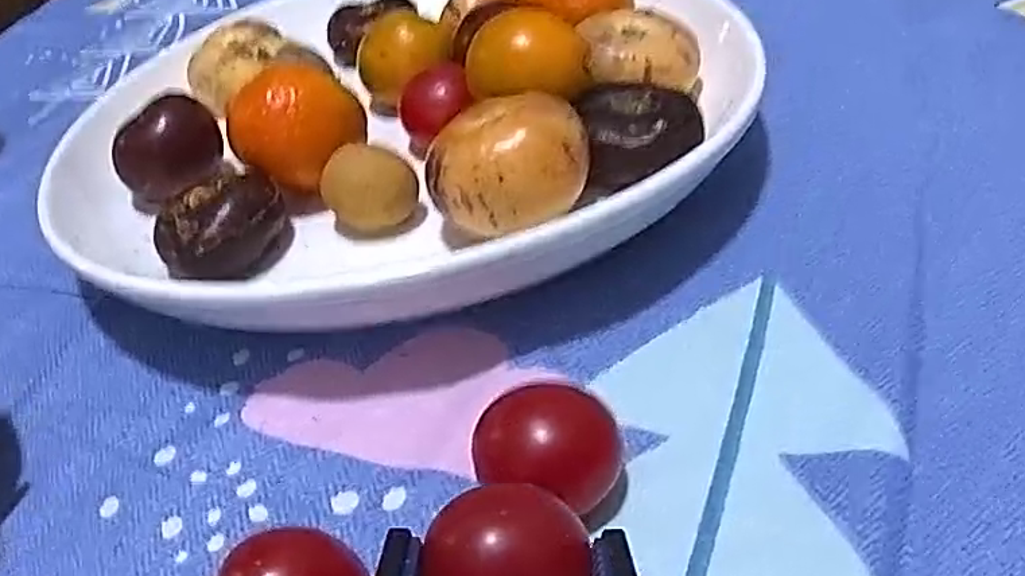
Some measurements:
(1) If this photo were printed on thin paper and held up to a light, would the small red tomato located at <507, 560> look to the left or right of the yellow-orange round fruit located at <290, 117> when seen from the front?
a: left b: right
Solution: b
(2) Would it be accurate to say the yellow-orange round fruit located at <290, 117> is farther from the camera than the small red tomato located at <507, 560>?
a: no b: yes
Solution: b
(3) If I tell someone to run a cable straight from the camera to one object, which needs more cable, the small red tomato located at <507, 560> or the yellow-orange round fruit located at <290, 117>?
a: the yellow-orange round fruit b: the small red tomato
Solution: a
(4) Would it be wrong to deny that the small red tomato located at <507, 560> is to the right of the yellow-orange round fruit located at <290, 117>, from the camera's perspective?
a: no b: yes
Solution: b
